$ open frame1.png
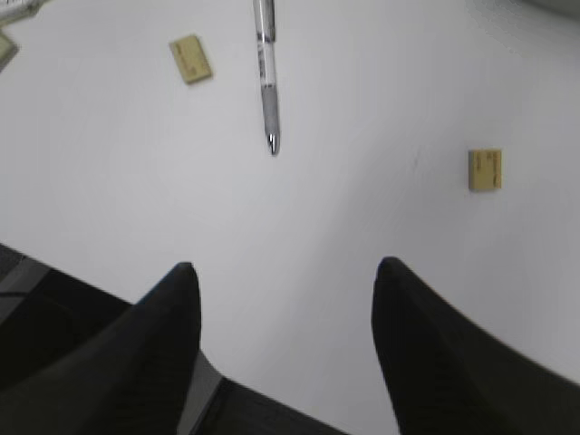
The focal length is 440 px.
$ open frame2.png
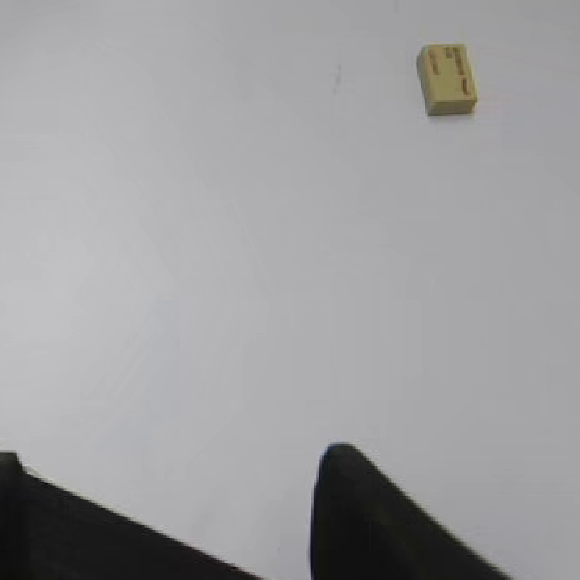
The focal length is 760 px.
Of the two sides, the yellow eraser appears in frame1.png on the left.
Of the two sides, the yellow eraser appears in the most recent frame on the right.
